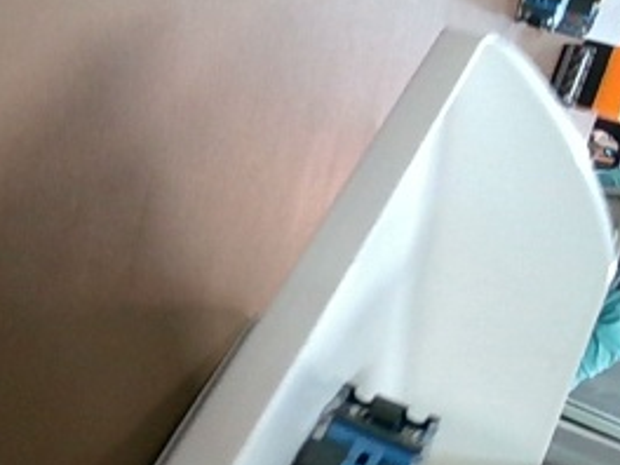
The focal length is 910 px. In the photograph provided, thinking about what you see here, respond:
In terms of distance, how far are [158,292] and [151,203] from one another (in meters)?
0.043

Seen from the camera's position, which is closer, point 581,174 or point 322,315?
point 322,315

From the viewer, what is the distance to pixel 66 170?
253mm

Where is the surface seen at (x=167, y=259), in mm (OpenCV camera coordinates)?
(-52, 10, 330)

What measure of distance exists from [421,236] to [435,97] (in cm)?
7.8

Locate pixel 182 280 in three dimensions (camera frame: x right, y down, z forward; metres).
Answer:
(-0.050, 0.019, 0.348)

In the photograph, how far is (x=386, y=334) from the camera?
0.299m

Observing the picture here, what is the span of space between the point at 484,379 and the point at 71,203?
16.3cm

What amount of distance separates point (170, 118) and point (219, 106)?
33 millimetres

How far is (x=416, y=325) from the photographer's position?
31.6cm

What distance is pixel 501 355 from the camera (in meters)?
0.328

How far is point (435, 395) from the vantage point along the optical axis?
0.341m

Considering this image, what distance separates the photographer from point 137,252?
307 millimetres

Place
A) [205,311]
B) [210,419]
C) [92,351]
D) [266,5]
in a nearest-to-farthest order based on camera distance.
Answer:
[210,419], [92,351], [266,5], [205,311]

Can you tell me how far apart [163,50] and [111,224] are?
2.25 inches

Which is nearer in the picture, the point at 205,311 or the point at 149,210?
the point at 149,210

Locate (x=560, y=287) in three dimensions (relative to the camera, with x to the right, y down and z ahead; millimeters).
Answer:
(81, 18, 310)

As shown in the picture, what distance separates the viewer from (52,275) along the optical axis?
265 mm

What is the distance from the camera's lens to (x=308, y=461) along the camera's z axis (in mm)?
222

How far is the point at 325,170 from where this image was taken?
0.451m

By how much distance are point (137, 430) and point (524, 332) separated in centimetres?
15.2

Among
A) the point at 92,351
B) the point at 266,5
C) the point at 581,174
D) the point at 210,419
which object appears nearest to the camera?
the point at 210,419
